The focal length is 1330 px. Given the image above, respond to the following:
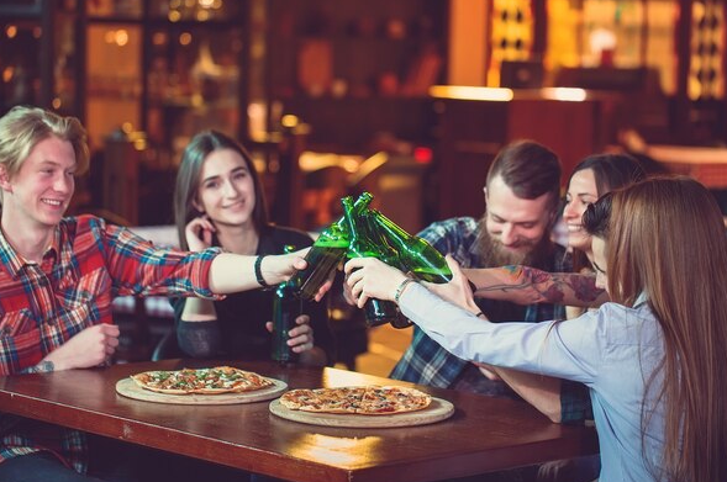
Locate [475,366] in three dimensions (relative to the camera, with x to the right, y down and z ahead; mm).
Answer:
(276, 309, 3259)

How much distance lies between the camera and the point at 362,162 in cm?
948

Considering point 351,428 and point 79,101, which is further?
point 79,101

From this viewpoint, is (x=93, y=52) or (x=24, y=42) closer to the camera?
(x=24, y=42)

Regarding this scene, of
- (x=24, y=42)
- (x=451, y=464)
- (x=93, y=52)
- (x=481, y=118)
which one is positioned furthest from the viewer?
(x=481, y=118)

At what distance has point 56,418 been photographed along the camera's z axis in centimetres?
264

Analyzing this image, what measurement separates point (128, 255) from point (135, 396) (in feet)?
2.09

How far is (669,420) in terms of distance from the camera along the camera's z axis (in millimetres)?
2352

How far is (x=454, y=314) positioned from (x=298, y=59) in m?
7.67

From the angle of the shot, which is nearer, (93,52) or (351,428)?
(351,428)

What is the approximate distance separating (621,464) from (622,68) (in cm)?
814

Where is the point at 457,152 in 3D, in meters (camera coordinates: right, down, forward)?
(0.61, -0.58, 8.59)

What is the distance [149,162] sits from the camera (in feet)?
22.1

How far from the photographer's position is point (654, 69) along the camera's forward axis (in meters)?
10.6

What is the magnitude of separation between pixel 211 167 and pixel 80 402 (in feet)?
3.48

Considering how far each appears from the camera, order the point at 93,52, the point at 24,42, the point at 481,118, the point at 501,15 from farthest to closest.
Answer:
the point at 501,15, the point at 481,118, the point at 93,52, the point at 24,42

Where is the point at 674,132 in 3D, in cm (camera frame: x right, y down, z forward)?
(260, -91, 1107)

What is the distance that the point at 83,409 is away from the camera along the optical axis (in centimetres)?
258

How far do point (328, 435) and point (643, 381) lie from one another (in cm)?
57

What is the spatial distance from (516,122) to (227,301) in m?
4.87

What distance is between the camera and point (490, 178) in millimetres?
3394

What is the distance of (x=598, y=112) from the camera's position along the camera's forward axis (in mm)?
8137

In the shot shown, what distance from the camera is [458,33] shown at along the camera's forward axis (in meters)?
10.5
